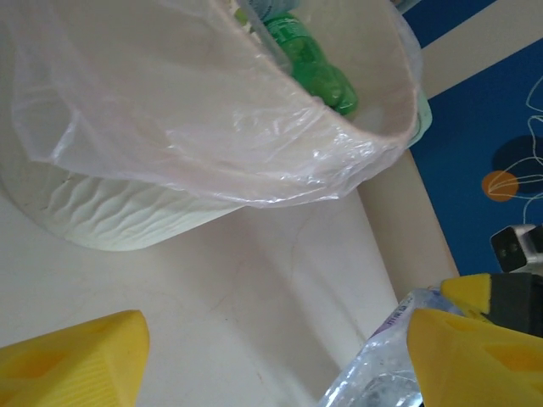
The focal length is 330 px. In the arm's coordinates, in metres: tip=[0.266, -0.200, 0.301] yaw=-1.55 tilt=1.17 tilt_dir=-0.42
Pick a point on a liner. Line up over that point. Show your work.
Liner: pixel (195, 127)
Spot straight below the gripper: (35, 376)
Gap right in the picture ≈ -0.019 m (measured parallel to the ground, though from here the point appears right of the landing spot)
Gap up in the picture ≈ 0.082 m
Picture right, in the arm's axes = (cos(yaw), sin(yaw)) = (cos(-1.55), sin(-1.55)) = (0.021, -1.000)
Picture up, in the arm's axes = (-sin(yaw), cos(yaw)) = (1.000, 0.021)
Move = gap right × picture right + gap up × picture up = -0.019 × (0.021, -1.000) + 0.082 × (1.000, 0.021) = (0.082, 0.021) m
New position = tip + move = (0.266, -0.200) + (0.082, 0.021) = (0.348, -0.179) m
Length of the move = √(0.082² + 0.021²) = 0.085 m
Already lined up (within 0.02 m)? 0.085 ≥ 0.02, so no
